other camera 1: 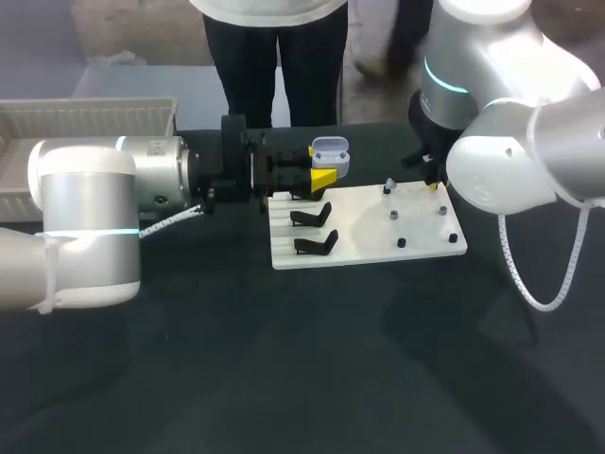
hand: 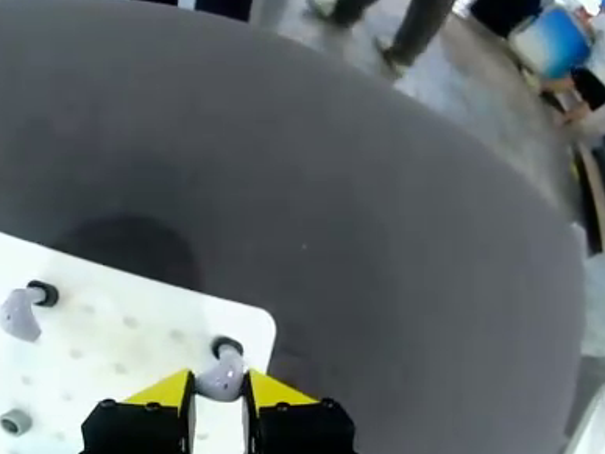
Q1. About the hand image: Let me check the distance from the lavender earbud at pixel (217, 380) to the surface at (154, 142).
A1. A string stretched from the lavender earbud at pixel (217, 380) to the surface at (154, 142) would measure 11.3 centimetres.

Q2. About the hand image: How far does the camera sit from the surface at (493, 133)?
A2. The camera's distance to the surface at (493, 133) comes out to 150.5 centimetres.

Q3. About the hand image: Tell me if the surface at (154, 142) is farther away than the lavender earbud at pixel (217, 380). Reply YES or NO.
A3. YES.

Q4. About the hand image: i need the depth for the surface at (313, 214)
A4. The surface at (313, 214) appears at a camera distance of 16.2 centimetres.

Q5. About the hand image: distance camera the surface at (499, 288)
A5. The surface at (499, 288) appears at a camera distance of 20.0 centimetres.

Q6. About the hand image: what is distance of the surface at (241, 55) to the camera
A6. The photo places the surface at (241, 55) at a depth of 17.9 centimetres.

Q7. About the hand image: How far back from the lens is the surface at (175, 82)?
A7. Seen from the camera, the surface at (175, 82) lies at a depth of 15.8 centimetres.

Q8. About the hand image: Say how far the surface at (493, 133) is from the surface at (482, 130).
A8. The actual distance between the surface at (493, 133) and the surface at (482, 130) is close to 10.3 centimetres.

